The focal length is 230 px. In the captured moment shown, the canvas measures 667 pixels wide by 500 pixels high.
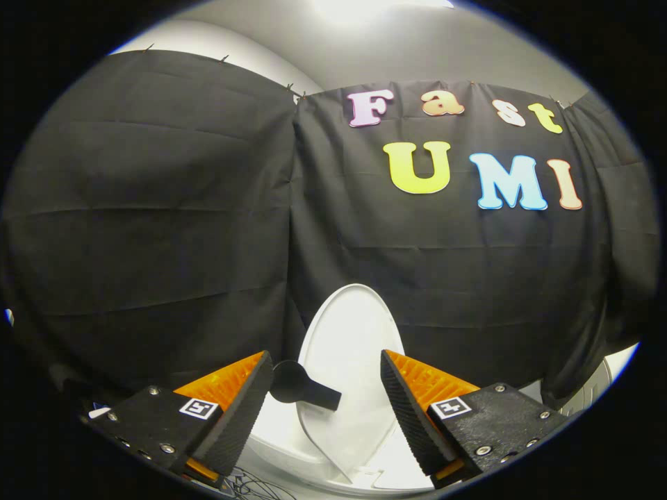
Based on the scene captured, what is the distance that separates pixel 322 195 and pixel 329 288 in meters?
0.521

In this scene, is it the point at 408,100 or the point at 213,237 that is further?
the point at 408,100

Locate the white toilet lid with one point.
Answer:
[345, 347]

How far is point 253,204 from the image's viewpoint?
3.139ft

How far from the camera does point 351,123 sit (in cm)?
107.8

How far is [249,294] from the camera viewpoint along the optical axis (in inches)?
36.18

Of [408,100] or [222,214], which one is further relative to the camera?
[408,100]

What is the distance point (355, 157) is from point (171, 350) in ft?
4.189

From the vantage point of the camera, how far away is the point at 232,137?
33.04 inches

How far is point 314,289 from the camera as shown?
3.586 feet

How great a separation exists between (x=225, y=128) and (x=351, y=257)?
91.7 cm

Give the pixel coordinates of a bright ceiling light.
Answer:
(360, 10)

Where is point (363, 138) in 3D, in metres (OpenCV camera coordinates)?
(0.156, -0.669, 1.051)

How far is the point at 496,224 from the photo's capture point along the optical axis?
0.814 m

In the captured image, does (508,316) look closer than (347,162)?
Yes

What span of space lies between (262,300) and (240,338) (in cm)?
22.6

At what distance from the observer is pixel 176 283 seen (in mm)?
668

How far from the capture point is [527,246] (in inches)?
29.50

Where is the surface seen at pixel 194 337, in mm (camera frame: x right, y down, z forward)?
(-536, 376, 694)
